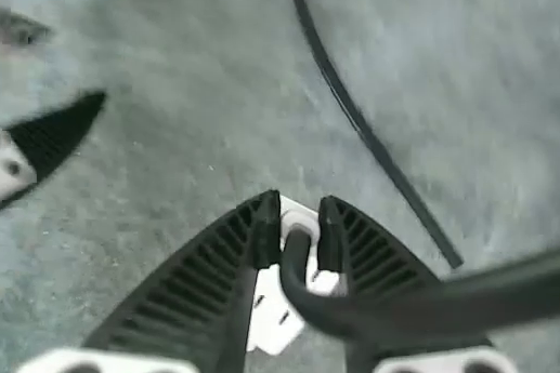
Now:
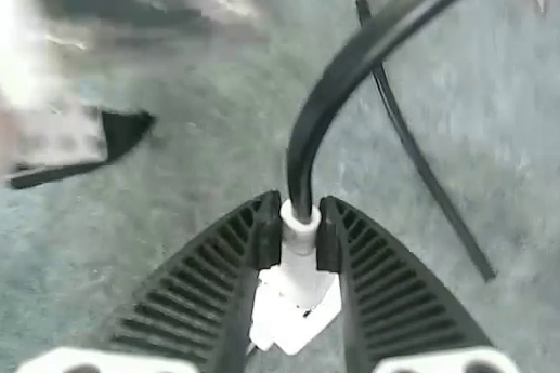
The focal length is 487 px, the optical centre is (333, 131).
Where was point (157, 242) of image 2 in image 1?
[133, 263]
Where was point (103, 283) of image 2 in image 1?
[87, 308]
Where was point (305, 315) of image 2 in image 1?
[282, 321]
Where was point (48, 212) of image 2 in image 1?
[18, 248]
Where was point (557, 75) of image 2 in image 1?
[517, 42]
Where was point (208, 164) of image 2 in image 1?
[168, 182]
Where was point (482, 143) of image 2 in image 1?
[444, 125]
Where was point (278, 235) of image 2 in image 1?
on the gripper
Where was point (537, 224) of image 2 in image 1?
[507, 200]
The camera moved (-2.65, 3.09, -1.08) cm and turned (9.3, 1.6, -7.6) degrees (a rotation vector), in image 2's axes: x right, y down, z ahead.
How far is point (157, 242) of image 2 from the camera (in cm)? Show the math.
Same point in image 1: (133, 263)
Lens distortion: small
With the camera's turn undone = (133, 263) rotated by (-9.3, -1.6, 7.6) degrees = (83, 323)
Shift in y = 323 - 242 = 81 px
Pixels from centre = 323 - 131 = 192 px
Depth = (focal length · move down - pixels from centre · move ahead) / shift = (487 · 3.09 - 192 · (-1.08)) / 81 = (1504.83 - (-207.36)) / 81 = 1712.19 / 81 = 21.1 cm
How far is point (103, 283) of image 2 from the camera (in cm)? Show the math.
Same point in image 1: (87, 308)
Lens distortion: small
With the camera's turn undone = (87, 308) rotated by (-9.3, -1.6, 7.6) degrees = (22, 368)
Shift in y = 368 - 283 = 85 px
Pixels from centre = 368 - 131 = 237 px
Depth = (focal length · move down - pixels from centre · move ahead) / shift = (487 · 3.09 - 237 · (-1.08)) / 85 = (1504.83 - (-255.96)) / 85 = 1760.79 / 85 = 20.7 cm
